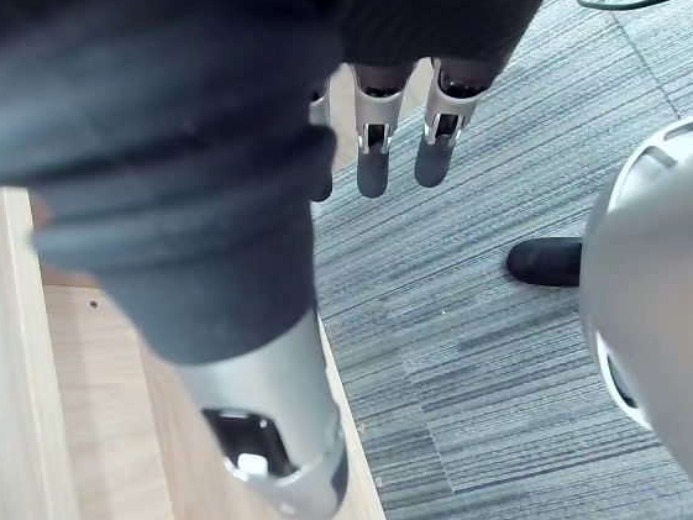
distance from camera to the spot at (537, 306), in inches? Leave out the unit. 21.6
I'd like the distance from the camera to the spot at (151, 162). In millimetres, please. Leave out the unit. 43
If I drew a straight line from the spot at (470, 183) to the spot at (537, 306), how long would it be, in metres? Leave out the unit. 0.215
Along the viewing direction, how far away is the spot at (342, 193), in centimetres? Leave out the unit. 69.3
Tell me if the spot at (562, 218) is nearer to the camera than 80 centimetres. Yes
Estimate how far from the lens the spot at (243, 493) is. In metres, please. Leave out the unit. 0.573
